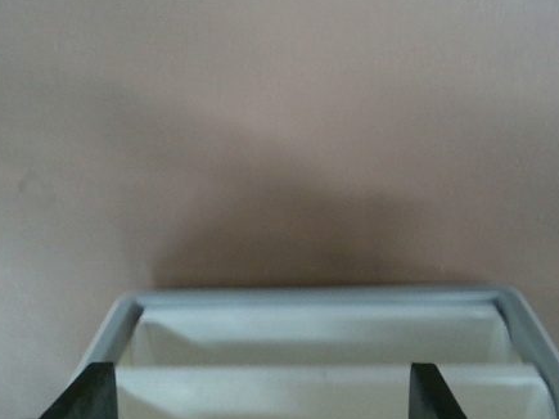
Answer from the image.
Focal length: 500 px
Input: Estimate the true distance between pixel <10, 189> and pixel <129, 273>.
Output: 4.0 in
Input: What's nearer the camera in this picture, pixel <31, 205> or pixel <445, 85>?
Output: Pixel <445, 85> is the nearer one.
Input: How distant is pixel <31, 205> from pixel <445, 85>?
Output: 11.4 in or so.
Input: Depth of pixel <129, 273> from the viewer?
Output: That's 14.8 in.
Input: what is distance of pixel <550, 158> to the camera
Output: Depth: 11.9 in.
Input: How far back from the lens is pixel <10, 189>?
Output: Estimated at 13.9 in.
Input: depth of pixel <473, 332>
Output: 13.3 in.
